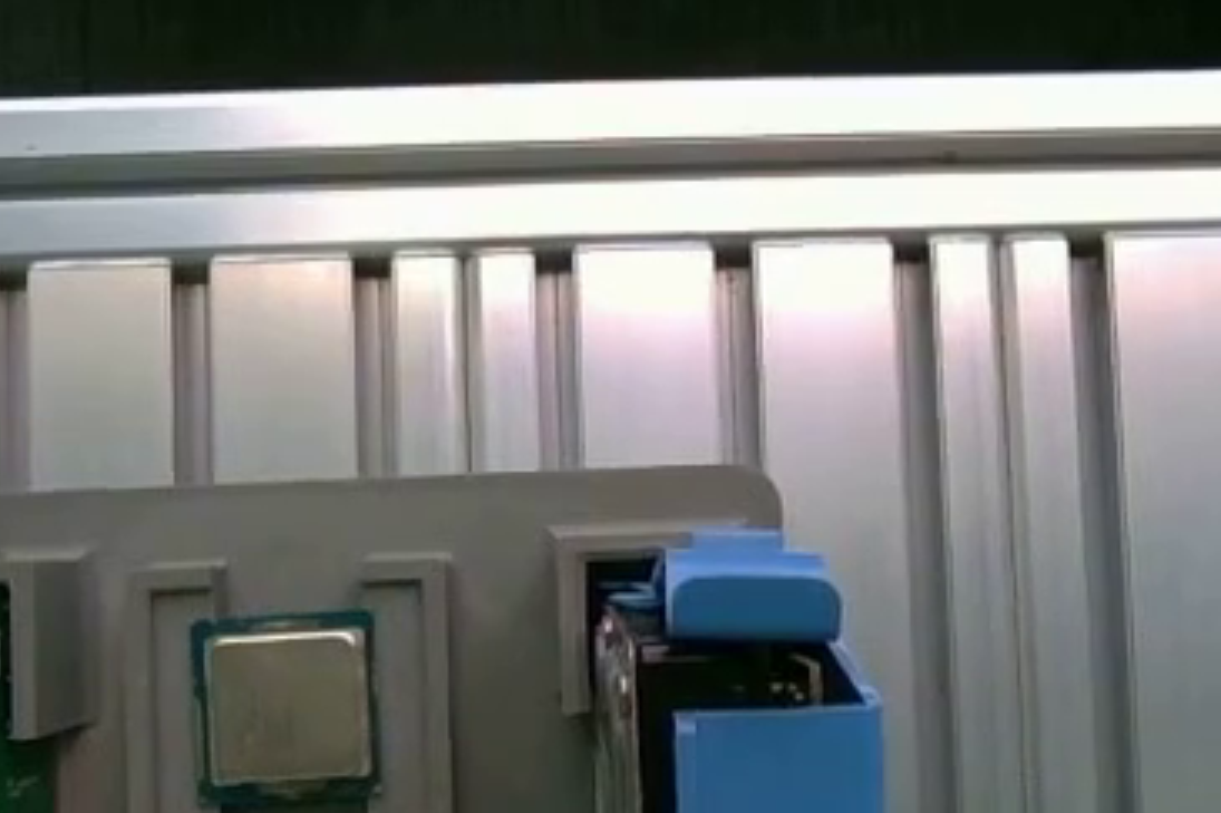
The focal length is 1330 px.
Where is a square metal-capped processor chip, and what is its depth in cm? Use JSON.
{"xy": [282, 680], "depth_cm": 26.4}
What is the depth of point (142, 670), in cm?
26.7
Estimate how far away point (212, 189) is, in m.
0.290
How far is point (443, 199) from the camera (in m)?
0.290
